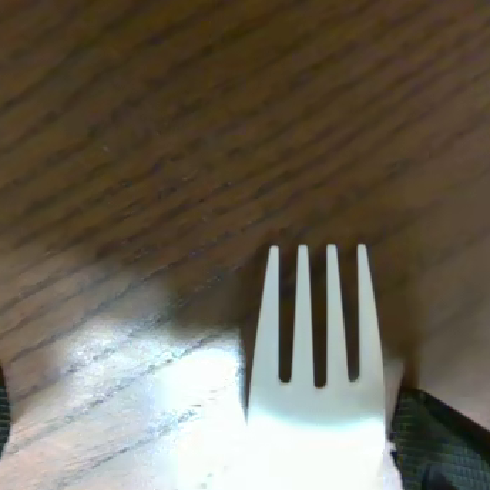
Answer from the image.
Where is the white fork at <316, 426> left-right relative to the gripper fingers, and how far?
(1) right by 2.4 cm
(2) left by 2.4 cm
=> (1) right by 2.4 cm
